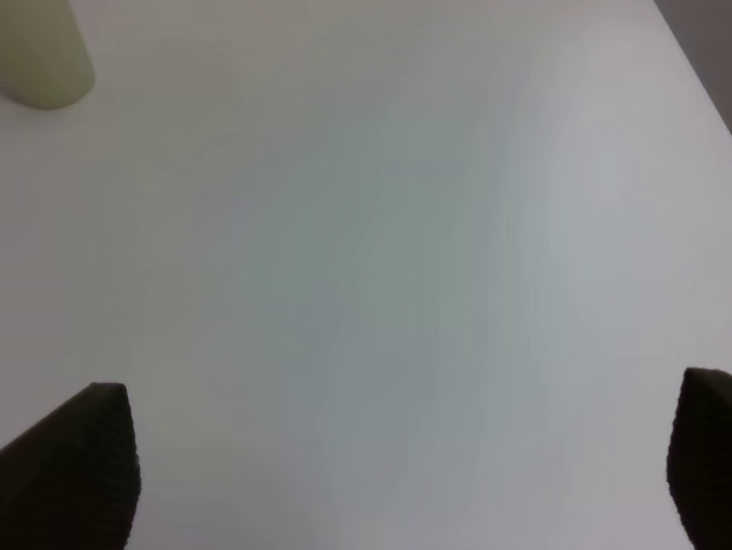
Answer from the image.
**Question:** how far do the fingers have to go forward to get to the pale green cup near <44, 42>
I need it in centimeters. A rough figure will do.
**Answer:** Close to 39 centimeters.

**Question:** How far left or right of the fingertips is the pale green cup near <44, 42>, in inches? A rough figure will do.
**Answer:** My estimate is 8 inches to the left.

